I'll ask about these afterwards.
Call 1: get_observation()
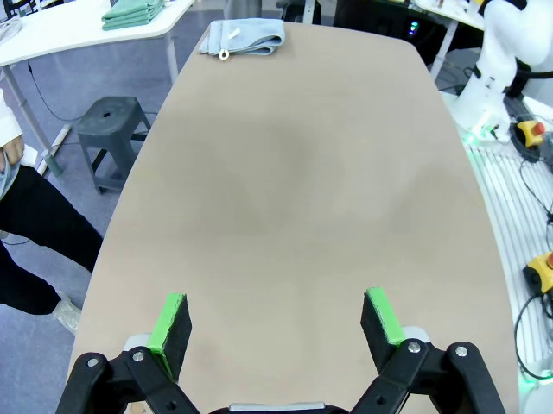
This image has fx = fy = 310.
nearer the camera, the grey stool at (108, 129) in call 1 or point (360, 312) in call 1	point (360, 312) in call 1
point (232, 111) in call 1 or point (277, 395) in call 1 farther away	point (232, 111) in call 1
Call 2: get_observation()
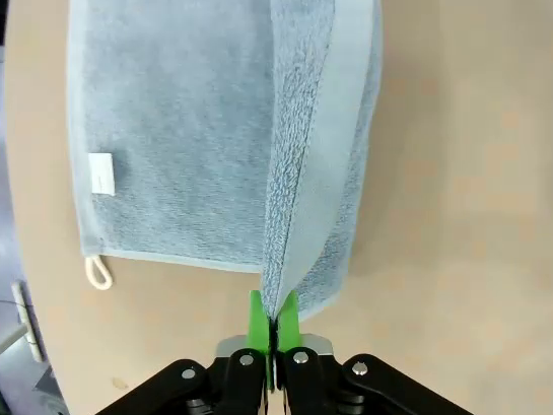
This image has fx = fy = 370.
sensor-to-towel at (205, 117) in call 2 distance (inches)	9
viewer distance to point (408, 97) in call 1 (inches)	24
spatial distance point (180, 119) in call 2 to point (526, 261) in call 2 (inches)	10
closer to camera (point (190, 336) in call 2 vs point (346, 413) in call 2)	point (346, 413) in call 2
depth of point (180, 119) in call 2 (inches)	9
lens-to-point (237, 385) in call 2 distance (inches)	4
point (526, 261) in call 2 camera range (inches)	9
